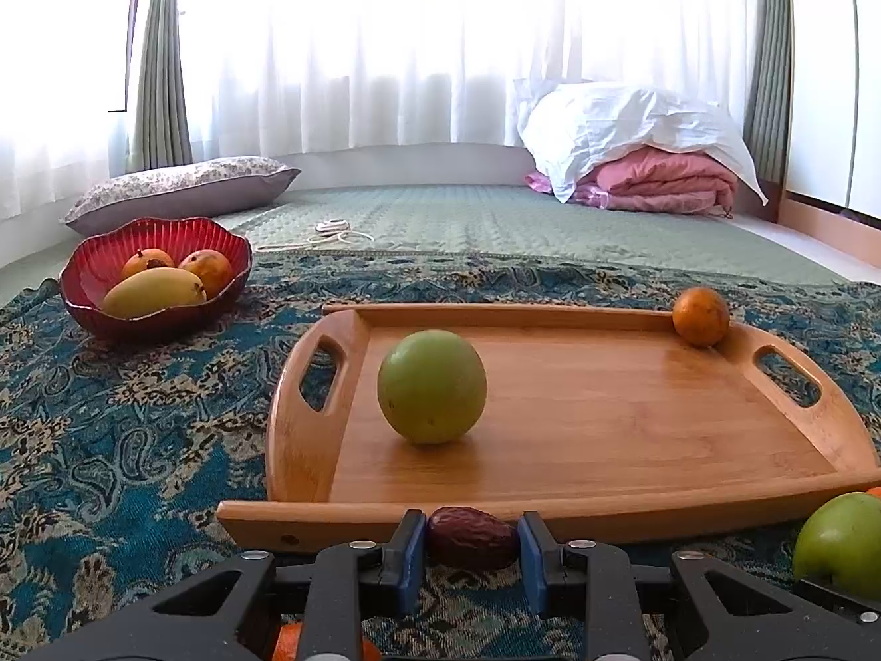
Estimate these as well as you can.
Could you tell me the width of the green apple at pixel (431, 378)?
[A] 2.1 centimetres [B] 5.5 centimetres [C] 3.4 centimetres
B
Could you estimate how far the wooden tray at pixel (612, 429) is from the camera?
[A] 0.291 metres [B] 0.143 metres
A
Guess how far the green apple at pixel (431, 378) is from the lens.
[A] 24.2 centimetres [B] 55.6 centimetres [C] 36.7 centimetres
A
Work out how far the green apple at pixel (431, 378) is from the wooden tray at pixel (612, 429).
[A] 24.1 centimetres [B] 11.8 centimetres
B
